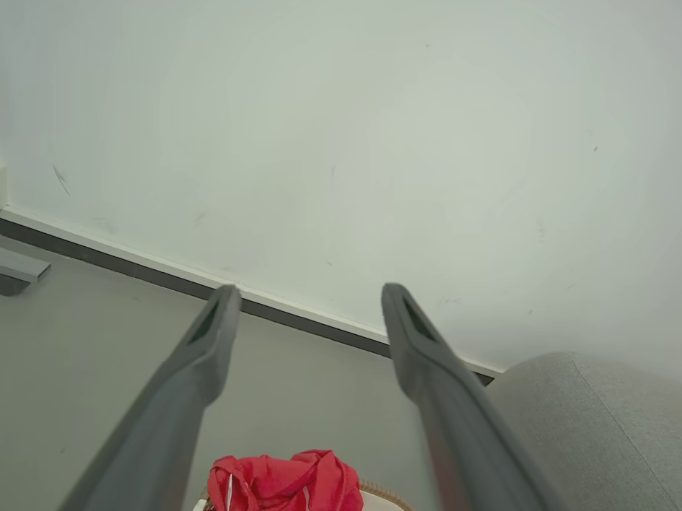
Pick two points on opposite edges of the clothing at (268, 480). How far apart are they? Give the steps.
True span ≈ 17.9 cm
Edge pixels: (208, 480), (359, 480)
Span in pixels = 359 − 208 = 151 px
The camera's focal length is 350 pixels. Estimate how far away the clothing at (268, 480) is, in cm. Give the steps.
Depth = focal length × true span ÷ span in pixels = 350 × 17.9 ÷ 151 = 41.5 cm
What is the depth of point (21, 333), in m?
0.574
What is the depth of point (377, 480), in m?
0.616
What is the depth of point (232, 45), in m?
0.531
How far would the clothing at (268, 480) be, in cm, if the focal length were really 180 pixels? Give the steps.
Depth = focal length × true span ÷ span in pixels = 180 × 17.9 ÷ 151 = 21.3 cm
